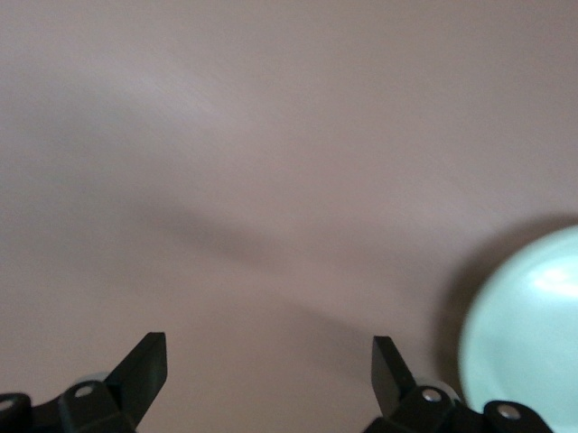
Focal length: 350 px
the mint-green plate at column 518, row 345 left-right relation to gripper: Right
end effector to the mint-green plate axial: 4.0 inches
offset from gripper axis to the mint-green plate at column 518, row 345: 7.3 inches to the right; 1.7 inches down
